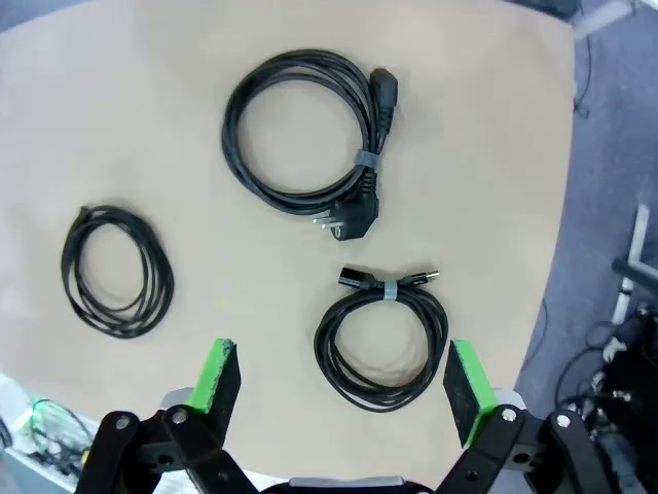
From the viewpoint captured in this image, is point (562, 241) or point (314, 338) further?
point (562, 241)

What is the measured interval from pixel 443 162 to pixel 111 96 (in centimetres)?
36.4

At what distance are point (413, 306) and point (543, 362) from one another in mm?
1298

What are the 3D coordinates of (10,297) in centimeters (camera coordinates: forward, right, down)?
(42.6, -50.5, 6.8)

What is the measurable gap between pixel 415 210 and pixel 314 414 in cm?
25.4

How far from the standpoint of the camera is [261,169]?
34.3 cm

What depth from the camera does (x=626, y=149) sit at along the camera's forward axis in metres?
1.051

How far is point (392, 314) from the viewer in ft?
1.191

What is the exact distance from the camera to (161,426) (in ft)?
0.290

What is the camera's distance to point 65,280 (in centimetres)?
37.4

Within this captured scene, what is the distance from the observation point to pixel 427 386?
1.169 ft

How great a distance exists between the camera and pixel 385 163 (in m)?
0.331

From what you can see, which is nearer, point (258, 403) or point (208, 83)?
point (208, 83)

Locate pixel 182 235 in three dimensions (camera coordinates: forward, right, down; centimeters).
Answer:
(36.7, -15.5, -2.1)

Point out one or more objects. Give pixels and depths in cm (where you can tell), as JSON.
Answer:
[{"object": "tied coil", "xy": [390, 293], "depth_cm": 33.6}, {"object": "thin coil", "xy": [162, 280], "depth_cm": 37.2}, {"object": "plug cable", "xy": [351, 219]}]

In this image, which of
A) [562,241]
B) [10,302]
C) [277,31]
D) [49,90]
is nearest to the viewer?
[277,31]

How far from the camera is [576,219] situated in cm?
115.0

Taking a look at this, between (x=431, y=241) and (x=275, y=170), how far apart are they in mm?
162
